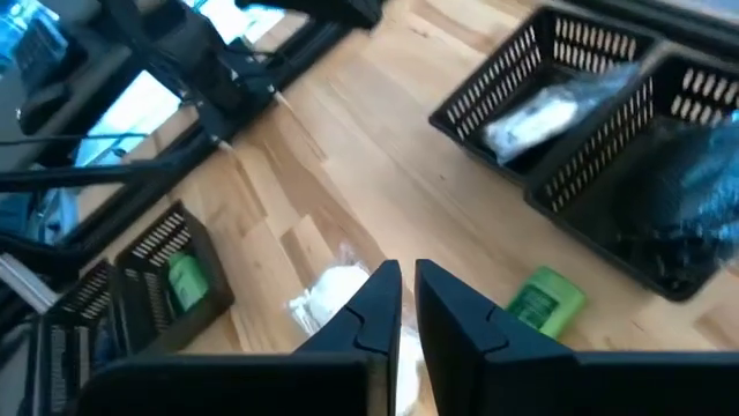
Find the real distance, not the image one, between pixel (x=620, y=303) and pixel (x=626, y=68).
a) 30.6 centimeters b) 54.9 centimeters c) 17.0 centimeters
c
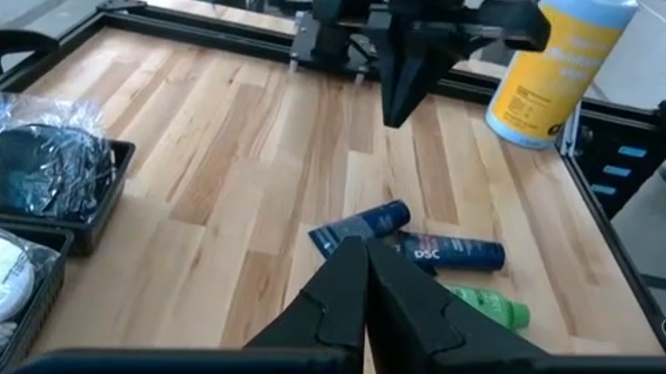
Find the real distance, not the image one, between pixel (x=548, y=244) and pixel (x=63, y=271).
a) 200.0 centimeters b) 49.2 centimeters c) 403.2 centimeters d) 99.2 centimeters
b
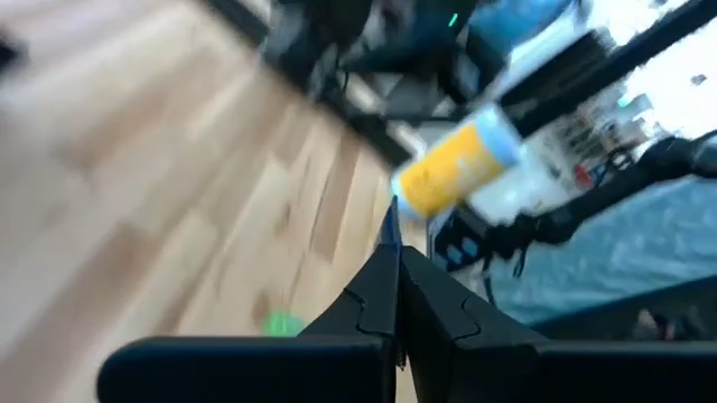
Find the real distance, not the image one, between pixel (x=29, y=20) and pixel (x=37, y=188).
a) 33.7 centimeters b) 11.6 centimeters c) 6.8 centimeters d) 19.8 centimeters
d
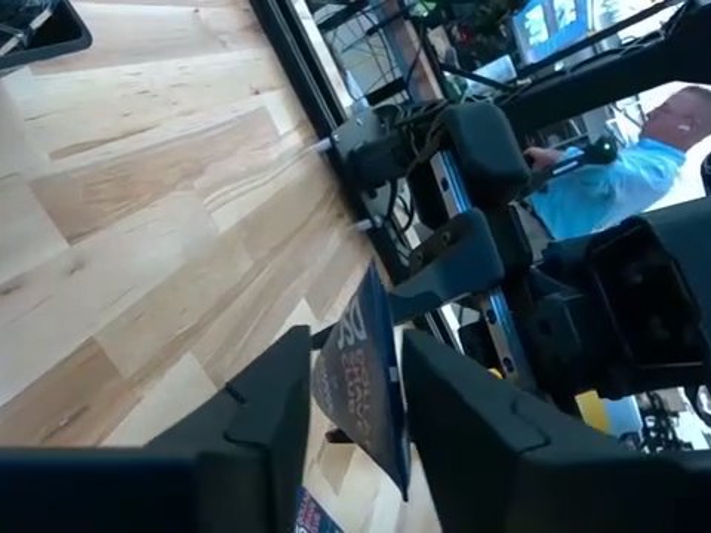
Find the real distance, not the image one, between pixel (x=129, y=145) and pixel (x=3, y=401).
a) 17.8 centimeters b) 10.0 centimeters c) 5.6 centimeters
a
